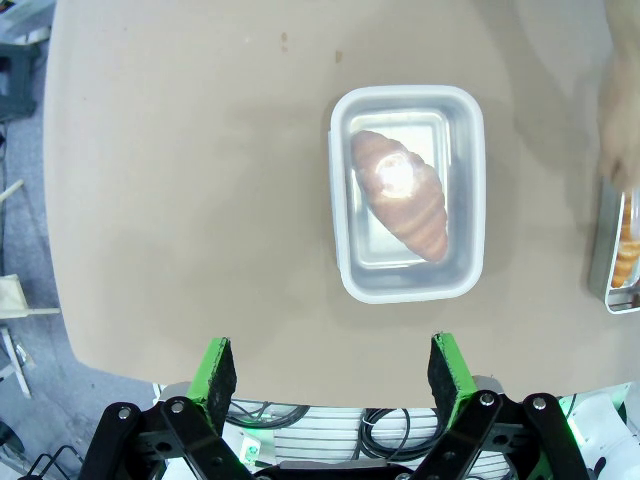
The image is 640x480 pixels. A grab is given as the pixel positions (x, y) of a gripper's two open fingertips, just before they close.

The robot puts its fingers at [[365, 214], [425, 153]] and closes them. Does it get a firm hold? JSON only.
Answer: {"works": true}

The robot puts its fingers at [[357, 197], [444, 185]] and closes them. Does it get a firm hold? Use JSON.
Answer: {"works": true}

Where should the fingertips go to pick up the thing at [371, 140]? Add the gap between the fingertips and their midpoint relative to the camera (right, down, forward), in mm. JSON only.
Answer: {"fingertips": [[371, 226], [436, 160]], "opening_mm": 90, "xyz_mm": [81, -50, 339]}

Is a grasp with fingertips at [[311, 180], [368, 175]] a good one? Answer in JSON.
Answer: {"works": false, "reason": "blocked"}

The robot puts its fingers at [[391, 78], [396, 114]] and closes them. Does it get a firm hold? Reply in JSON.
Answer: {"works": true}

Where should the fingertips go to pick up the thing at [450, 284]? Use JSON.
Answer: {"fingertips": [[403, 304], [405, 263]]}

